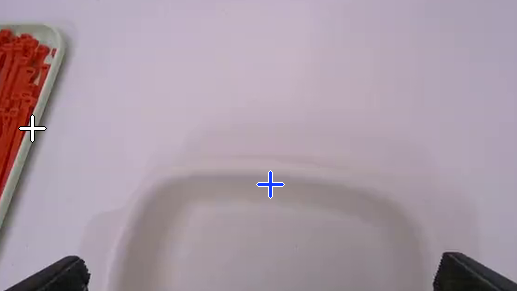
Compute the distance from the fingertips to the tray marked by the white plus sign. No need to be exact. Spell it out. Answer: Twenty-nine centimetres.
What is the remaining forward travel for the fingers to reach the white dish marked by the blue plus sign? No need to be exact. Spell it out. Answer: Fourteen centimetres.
